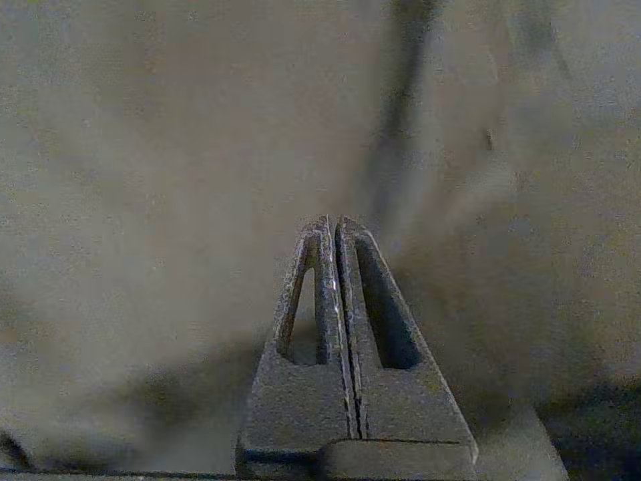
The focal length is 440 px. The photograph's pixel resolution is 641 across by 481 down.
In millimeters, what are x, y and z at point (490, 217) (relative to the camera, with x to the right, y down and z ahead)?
(90, -12, 235)

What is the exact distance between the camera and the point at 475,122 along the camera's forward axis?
0.22 meters

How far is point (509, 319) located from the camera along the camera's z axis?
24.3 cm

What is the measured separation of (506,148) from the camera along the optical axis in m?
0.23

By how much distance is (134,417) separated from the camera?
7.18 inches

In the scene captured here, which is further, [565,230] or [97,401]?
[565,230]

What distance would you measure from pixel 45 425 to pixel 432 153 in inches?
8.17

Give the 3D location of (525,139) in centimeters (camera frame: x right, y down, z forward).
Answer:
(10.7, -5.3, 23.4)

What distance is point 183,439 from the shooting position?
7.46 inches

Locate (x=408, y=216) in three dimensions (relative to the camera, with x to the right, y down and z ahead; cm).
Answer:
(4.2, -1.2, 21.5)

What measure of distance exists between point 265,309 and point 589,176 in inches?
7.60

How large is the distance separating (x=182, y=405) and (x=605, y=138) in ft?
0.85

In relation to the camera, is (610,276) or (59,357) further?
(610,276)

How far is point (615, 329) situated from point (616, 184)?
0.269ft

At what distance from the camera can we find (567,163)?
244 mm

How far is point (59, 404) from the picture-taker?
0.17 metres

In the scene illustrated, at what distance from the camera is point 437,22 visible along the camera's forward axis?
0.638 ft

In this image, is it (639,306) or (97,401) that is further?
(639,306)

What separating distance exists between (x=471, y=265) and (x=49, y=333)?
201mm

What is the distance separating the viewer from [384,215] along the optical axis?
0.21m

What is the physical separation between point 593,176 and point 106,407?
27.4cm
